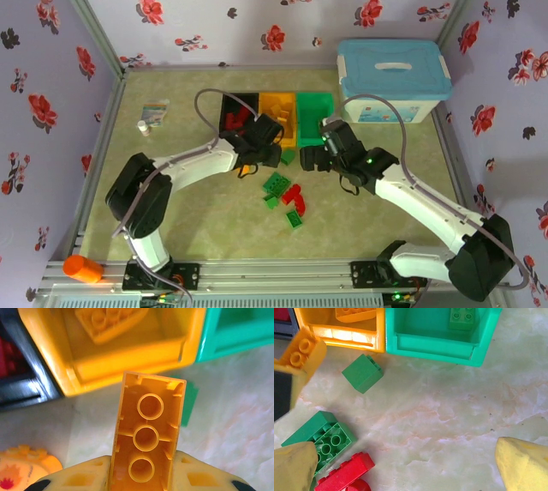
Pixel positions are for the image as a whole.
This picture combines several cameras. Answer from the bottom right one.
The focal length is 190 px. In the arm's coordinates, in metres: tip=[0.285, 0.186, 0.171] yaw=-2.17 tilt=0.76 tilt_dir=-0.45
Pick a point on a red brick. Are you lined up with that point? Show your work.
Red brick: at (344, 474)
Where the gripper would land if it went straight down: (423, 440)
Error right in the image ~ -0.089 m
Error up in the image ~ -0.034 m
Image right, in the arm's axes = (cos(yaw), sin(yaw)) = (cos(-2.17), sin(-2.17)) = (-0.564, -0.826)
Image up, in the arm's axes = (-sin(yaw), cos(yaw)) = (0.826, -0.564)
Move = error right * image right + error up * image up = -0.089 * (-0.564, -0.826) + (-0.034) * (0.826, -0.564) = (0.022, 0.093) m
Target = tip + move = (0.285, 0.186) + (0.022, 0.093) = (0.307, 0.279) m
Length of the move = sqrt(0.022**2 + 0.093**2) = 0.096 m
Lined up (within 0.02 m)? 0.096 >= 0.02, so no
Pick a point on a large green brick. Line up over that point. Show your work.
Large green brick: at (322, 437)
Where the gripper would land if it went straight down: (423, 440)
Error right in the image ~ -0.125 m
Error up in the image ~ 0.006 m
Image right, in the arm's axes = (cos(yaw), sin(yaw)) = (cos(-2.17), sin(-2.17)) = (-0.564, -0.826)
Image up, in the arm's axes = (-sin(yaw), cos(yaw)) = (0.826, -0.564)
Move = error right * image right + error up * image up = -0.125 * (-0.564, -0.826) + 0.006 * (0.826, -0.564) = (0.075, 0.100) m
Target = tip + move = (0.285, 0.186) + (0.075, 0.100) = (0.360, 0.286) m
Length of the move = sqrt(0.075**2 + 0.100**2) = 0.125 m
Lined up already (within 0.02 m)? 0.125 >= 0.02, so no
